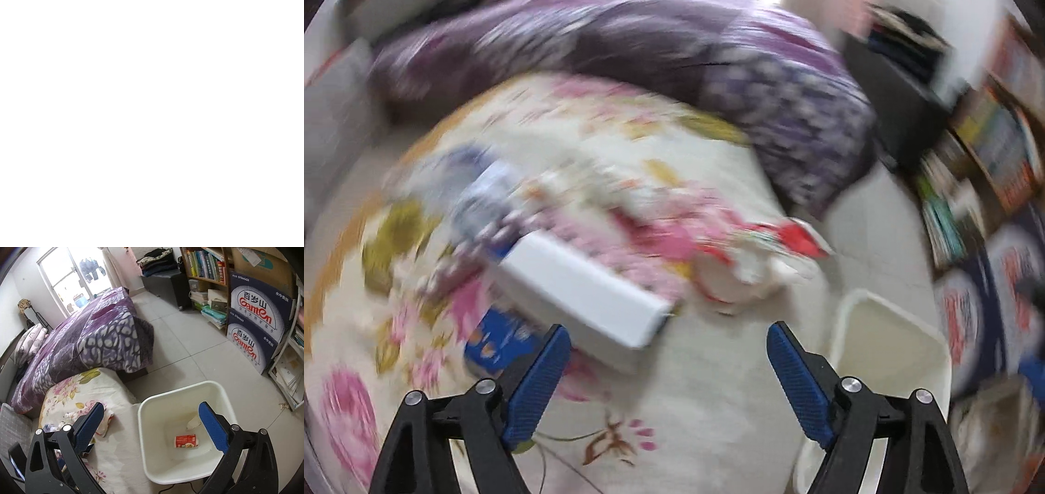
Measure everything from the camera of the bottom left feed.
Which is nearest the camera out of the point at <93, 292> and the point at <215, 338>? -> the point at <215, 338>
What's the camera depth reading for the point at <146, 290>, in cm? -> about 191.6 centimeters
Assess if the point at <135, 334> is at a larger distance from the camera than the point at <214, 316>. -> no
